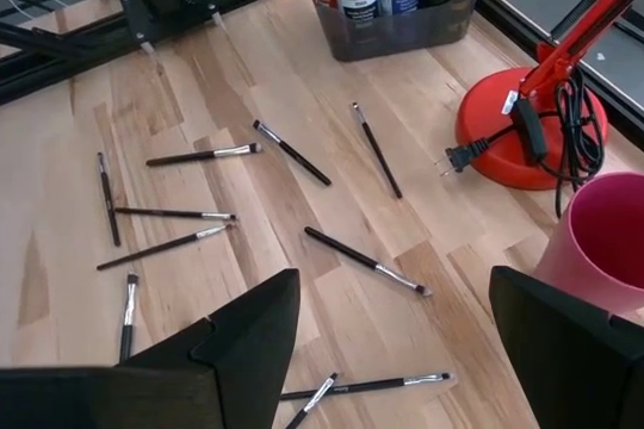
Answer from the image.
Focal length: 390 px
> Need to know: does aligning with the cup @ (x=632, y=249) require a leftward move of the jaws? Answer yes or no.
No
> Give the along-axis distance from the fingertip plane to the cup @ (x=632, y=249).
Roughly 14.4cm ahead of the tips.
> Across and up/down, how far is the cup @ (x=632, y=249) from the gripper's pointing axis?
The gripper should go 17.3cm right and 6.0cm down.
